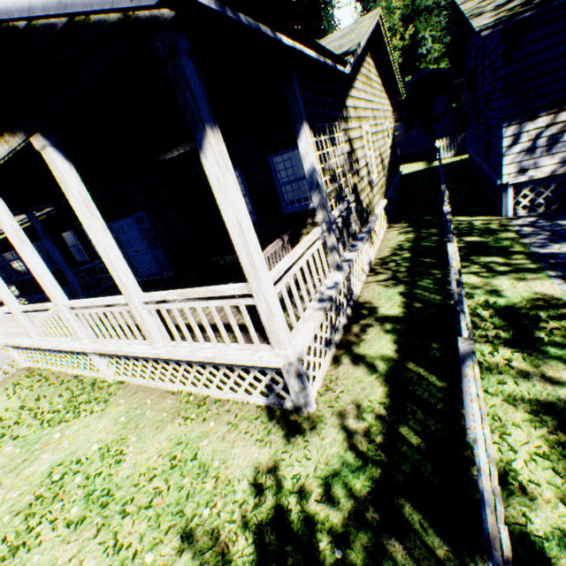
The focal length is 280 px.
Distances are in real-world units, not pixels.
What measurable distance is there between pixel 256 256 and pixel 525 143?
837cm

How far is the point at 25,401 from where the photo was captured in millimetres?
6914

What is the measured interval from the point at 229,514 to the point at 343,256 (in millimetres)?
4642

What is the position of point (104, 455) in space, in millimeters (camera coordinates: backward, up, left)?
(-4445, -2716, 2799)

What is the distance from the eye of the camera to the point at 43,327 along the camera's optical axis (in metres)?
6.92

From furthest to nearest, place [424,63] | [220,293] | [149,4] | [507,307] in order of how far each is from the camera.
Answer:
[424,63] → [507,307] → [220,293] → [149,4]

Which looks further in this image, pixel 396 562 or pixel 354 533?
pixel 354 533

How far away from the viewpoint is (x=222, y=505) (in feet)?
10.5

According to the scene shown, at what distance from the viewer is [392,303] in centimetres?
593

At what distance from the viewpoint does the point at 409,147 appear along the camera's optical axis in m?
25.9

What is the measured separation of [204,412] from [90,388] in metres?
3.57

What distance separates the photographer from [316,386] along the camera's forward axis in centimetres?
434

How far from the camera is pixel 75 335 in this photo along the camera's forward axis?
6352mm

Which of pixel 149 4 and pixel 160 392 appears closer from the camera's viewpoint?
pixel 149 4

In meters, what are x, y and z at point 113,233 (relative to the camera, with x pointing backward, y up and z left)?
(-11.22, 1.95, 6.71)

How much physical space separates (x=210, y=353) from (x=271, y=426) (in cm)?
136

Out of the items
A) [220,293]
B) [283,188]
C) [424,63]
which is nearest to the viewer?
[220,293]

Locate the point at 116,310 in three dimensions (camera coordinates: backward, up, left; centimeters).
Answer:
(-499, -49, 294)

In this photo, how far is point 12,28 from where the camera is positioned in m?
2.99

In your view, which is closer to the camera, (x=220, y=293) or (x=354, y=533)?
(x=354, y=533)

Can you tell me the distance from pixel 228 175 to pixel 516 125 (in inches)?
327

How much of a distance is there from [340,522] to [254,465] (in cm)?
123

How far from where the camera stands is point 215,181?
2.84 metres
